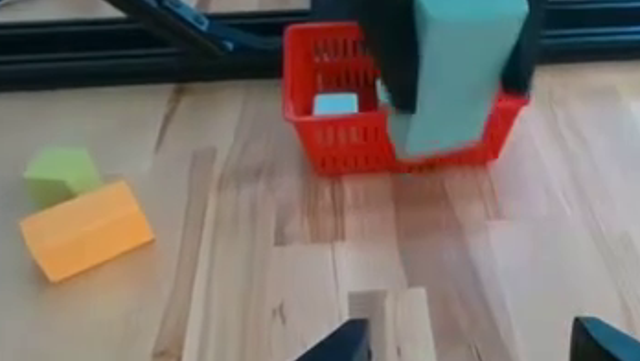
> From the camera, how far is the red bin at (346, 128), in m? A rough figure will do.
That's 0.38 meters.
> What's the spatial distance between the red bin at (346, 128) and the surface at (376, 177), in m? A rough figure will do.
Around 0.05 meters, point to point.
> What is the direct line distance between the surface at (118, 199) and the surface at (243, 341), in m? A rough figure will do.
My estimate is 0.11 meters.
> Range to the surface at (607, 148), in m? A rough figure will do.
About 0.41 meters from the camera.
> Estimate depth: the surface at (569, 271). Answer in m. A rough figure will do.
Roughly 0.33 meters from the viewpoint.
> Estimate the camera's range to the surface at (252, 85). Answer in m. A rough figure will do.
Roughly 0.50 meters.
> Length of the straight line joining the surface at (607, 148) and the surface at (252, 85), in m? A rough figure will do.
Looks like 0.28 meters.
